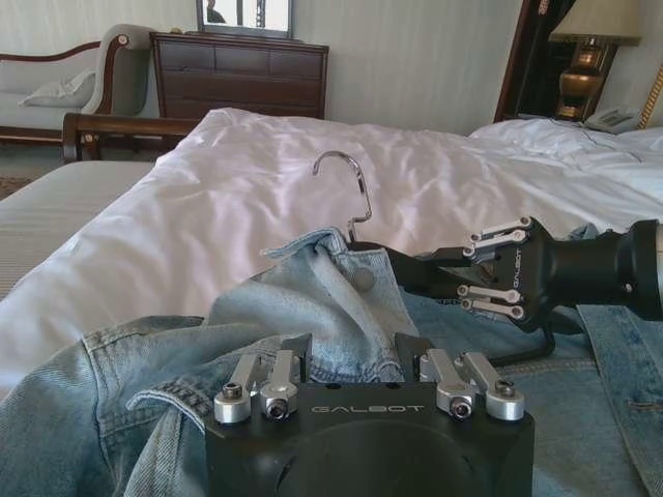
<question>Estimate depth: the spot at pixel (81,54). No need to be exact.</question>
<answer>Somewhere near 112in.</answer>
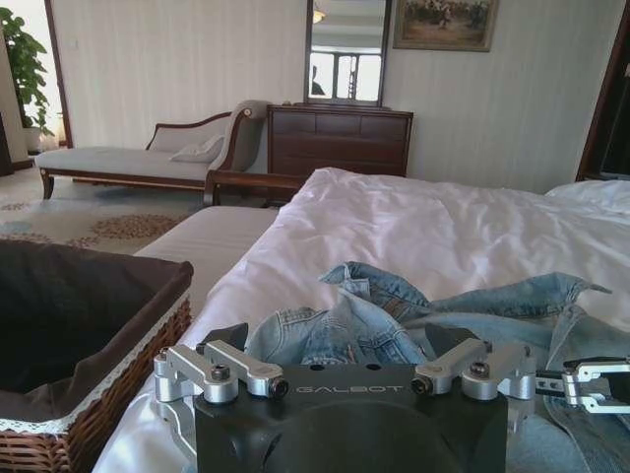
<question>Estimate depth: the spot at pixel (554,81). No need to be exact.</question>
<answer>Somewhere near 127in.</answer>
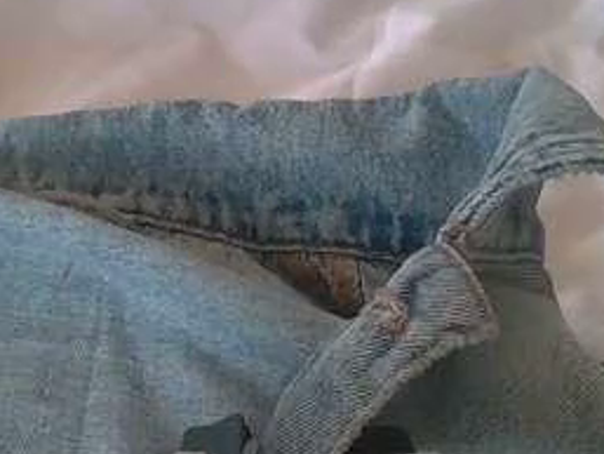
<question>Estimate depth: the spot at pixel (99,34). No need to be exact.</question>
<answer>Somewhere near 18in.</answer>
